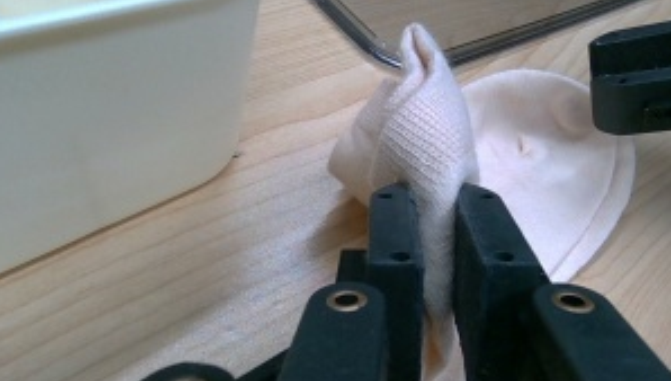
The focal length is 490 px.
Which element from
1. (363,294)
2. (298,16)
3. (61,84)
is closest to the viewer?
(363,294)

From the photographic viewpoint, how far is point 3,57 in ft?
0.30

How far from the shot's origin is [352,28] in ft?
0.77

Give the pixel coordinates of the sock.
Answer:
[541,165]

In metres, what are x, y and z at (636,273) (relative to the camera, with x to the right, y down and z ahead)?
(0.120, 0.033, 0.183)

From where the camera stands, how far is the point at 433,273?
100mm

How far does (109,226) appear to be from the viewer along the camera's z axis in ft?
0.51

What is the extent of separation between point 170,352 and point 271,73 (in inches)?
4.73

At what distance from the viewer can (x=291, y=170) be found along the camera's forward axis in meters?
0.18

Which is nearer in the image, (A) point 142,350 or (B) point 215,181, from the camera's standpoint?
(A) point 142,350

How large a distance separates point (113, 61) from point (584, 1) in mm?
314

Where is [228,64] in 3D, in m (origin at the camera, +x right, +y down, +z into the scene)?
(-0.027, -0.032, 0.130)

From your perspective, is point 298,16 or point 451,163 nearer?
point 451,163

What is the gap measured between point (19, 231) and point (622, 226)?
21.1 cm

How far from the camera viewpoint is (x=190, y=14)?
4.24 inches

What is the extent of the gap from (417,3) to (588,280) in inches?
6.77

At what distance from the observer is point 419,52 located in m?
0.11

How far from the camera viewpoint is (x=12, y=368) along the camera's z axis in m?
0.13
